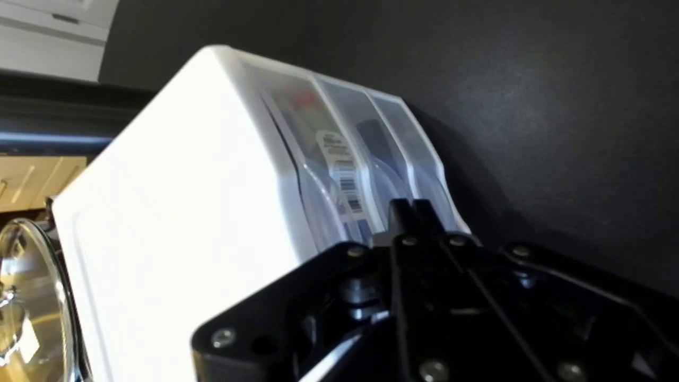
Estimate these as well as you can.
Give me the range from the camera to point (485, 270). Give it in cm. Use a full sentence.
Along the camera's viewing axis, point (485, 270) is 10.5 cm out.
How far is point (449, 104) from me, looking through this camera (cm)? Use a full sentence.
The range from the camera to point (449, 104) is 28.4 cm.
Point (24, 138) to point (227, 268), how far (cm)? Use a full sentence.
A string stretched from point (24, 138) to point (227, 268) would measure 34.2 cm.
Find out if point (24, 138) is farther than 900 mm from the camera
no
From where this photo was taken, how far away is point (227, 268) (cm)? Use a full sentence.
Looking through the camera, point (227, 268) is about 16.7 cm away.
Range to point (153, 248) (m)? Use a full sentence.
Point (153, 248) has a depth from the camera of 0.196 m.
